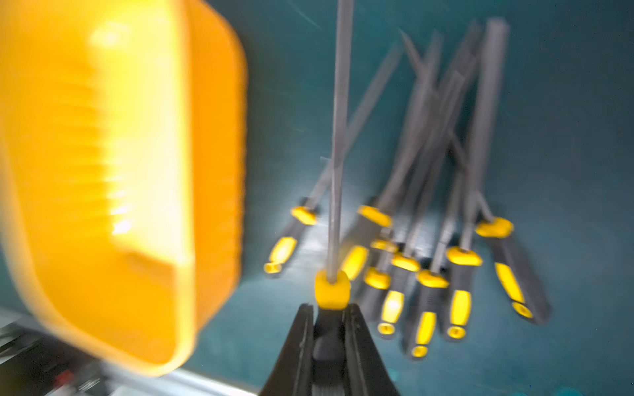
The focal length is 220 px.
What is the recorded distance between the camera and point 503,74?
0.128 metres

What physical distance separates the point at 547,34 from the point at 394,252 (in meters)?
0.143

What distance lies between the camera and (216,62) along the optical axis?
13.5 centimetres

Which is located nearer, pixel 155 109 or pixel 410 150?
pixel 410 150

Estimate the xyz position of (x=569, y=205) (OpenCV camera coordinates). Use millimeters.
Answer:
(148, 5, 130)

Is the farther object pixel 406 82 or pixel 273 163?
pixel 273 163

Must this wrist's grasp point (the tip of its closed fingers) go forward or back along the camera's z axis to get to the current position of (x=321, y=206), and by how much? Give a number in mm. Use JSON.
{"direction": "forward", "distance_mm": 74}

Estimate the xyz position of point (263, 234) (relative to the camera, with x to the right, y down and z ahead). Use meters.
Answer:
(-0.045, 0.030, 0.188)

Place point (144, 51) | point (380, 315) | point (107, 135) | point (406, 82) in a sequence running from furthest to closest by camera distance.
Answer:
1. point (107, 135)
2. point (144, 51)
3. point (380, 315)
4. point (406, 82)

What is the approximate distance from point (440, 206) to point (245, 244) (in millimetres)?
156

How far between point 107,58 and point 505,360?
1.281ft

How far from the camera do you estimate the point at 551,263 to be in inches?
5.40

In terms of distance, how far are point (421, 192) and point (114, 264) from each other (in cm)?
28.9

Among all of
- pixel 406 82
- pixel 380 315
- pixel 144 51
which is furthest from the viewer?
pixel 144 51

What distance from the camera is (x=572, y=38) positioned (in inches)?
4.64

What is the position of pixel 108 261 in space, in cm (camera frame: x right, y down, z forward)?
(-20.6, 6.0, 21.9)

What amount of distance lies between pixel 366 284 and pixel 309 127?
11.4 centimetres

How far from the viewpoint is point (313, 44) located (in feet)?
0.501

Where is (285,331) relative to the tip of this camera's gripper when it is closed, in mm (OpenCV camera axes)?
(-29, 63, 104)

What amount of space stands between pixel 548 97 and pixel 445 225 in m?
0.086

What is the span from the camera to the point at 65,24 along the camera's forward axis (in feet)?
0.576

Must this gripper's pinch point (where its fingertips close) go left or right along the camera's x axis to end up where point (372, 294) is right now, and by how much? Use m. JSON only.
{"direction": "right", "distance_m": 0.039}

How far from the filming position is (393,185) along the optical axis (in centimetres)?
14.8

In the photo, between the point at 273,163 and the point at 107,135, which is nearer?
the point at 273,163

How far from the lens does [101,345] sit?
0.159m

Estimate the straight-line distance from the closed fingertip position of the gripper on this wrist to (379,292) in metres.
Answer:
0.074

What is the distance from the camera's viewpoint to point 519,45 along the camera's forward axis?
12.4 cm
